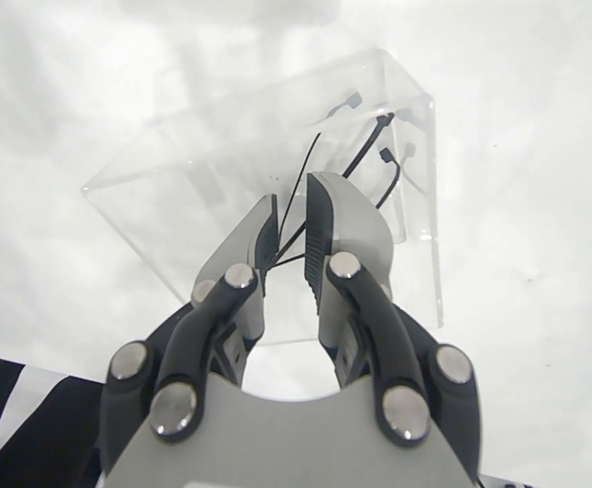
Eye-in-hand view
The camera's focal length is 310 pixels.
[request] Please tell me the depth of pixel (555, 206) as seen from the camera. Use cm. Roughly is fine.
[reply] about 13 centimetres
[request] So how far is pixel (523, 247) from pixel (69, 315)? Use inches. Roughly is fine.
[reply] about 11 inches
